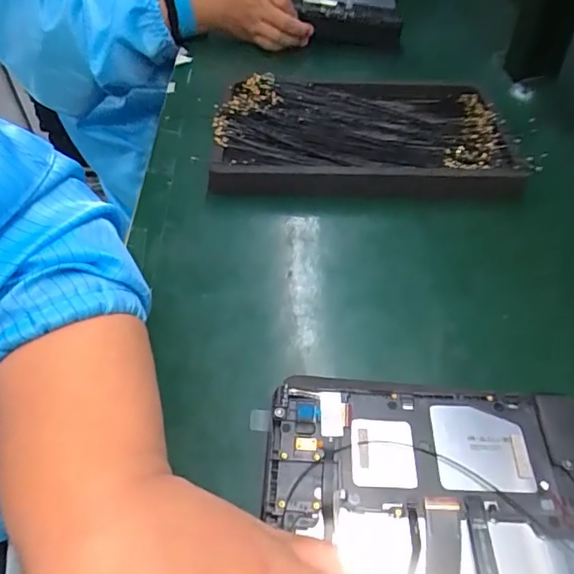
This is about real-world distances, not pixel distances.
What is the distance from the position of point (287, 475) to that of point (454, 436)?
81 mm

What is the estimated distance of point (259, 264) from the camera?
1.152ft

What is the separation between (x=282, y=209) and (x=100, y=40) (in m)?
0.33

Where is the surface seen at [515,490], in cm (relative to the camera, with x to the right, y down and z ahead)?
(9.9, 8.9, 22.4)

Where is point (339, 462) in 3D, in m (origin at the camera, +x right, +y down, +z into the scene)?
(0.024, 0.079, 0.232)

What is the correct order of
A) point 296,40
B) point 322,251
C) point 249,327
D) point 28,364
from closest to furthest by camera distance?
point 28,364 < point 249,327 < point 322,251 < point 296,40

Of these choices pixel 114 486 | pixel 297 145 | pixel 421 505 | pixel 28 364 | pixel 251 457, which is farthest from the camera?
pixel 297 145

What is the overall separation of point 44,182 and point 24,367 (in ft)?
0.26

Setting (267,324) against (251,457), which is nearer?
(251,457)

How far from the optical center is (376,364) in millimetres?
305

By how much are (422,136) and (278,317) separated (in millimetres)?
216

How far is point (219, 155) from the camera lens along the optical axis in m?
0.41

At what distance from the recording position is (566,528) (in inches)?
8.39

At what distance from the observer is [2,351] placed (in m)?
0.20

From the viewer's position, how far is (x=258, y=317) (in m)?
0.32

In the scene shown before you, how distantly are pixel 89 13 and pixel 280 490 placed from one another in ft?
1.80

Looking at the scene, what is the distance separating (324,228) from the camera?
380 millimetres

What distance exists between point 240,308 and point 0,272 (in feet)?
0.50

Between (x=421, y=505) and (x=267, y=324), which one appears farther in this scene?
(x=267, y=324)

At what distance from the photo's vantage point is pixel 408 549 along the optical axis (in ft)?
0.69

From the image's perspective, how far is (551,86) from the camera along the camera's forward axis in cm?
49.1

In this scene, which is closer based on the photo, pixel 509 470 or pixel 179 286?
pixel 509 470

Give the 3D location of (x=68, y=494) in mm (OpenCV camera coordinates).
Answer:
(-72, 69, 170)
